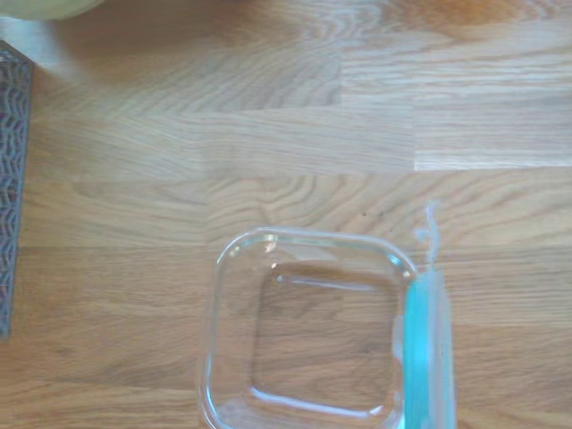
spatial distance the surface at (71, 50) to the container at (306, 328) (cm): 29
the surface at (97, 60) to the surface at (1, 353) dist (cm): 24
point-to-point distance the surface at (388, 384)–the surface at (49, 84) (cm): 35
viewer distance to the container at (306, 328) (cm): 36
the surface at (415, 99) to the surface at (317, 109) dist (cm): 7
the surface at (71, 50) camera range (cm): 44
the surface at (415, 99) z-depth (cm): 37
